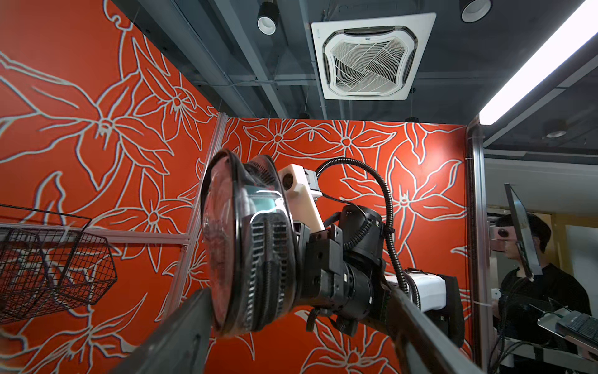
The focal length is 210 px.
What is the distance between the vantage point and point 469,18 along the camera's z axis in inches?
56.40

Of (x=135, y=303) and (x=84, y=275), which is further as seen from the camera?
(x=135, y=303)

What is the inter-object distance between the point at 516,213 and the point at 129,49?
3.668 ft

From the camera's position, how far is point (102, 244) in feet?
1.851

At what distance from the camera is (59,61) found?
46.3 cm

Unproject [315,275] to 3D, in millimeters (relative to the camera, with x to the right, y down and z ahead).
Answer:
(10, 73, 173)

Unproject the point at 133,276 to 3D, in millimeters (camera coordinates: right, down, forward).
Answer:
(-541, 285, 668)

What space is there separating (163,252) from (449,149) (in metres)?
1.101

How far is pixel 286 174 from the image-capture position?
25.5cm

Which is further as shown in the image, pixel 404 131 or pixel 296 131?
pixel 296 131

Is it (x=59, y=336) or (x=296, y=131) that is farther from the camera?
(x=296, y=131)

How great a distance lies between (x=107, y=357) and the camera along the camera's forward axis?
612mm

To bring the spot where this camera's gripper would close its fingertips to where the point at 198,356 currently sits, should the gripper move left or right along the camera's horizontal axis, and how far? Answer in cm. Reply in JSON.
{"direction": "left", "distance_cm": 4.0}

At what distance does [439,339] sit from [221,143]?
103.7 cm

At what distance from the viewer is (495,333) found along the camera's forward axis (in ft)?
1.837

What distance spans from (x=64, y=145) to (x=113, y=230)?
232 mm

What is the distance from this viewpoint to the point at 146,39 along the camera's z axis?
2.103ft

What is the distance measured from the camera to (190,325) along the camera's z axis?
74mm

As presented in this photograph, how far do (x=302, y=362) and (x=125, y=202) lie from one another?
728 millimetres

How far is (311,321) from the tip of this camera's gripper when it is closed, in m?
0.154

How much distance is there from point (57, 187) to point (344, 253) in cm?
65.7

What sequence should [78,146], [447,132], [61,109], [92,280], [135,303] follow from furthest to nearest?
1. [447,132]
2. [135,303]
3. [92,280]
4. [78,146]
5. [61,109]

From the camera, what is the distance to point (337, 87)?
248.7 cm

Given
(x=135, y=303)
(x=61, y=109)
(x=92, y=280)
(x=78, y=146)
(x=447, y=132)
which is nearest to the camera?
(x=61, y=109)

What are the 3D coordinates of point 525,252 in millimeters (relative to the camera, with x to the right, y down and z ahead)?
(521, 157, 489)

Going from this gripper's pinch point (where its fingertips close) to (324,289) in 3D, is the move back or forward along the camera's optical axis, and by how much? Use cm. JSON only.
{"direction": "forward", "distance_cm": 7.1}

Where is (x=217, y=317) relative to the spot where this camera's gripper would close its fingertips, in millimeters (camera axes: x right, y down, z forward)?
(-52, 27, 32)
